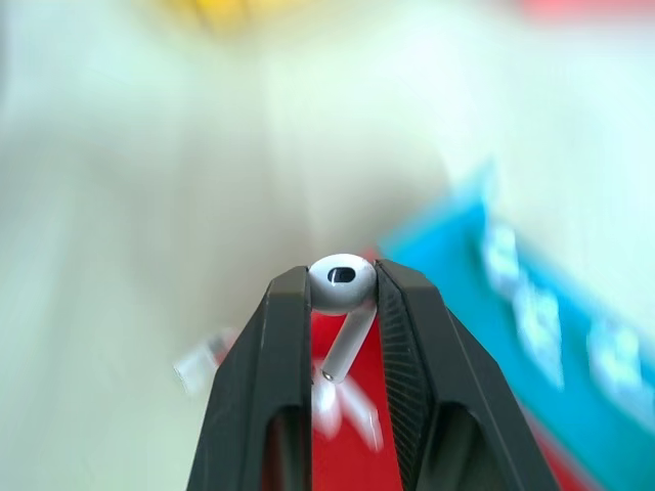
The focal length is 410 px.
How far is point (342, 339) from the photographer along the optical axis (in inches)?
4.28

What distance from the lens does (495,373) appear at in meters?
0.06

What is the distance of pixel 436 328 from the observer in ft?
0.22

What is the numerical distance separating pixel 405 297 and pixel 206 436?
4.0 cm

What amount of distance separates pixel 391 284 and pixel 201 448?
4.6 cm

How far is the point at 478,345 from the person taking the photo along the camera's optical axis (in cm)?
6.6

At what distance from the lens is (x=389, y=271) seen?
0.09 metres

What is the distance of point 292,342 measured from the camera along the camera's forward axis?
0.212ft

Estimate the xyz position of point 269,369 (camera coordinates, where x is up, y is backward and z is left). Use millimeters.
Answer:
(-19, -61, 8)

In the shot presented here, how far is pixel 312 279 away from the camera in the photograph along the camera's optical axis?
9.6cm

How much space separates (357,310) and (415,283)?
0.02 m

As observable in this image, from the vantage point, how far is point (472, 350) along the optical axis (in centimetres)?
6.5

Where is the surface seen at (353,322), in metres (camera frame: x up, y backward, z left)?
(-0.020, -0.104, -0.008)

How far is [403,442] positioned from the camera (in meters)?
0.07

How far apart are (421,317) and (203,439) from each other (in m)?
0.04

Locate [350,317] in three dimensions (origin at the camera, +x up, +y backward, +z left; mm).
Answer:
(-19, -104, -7)
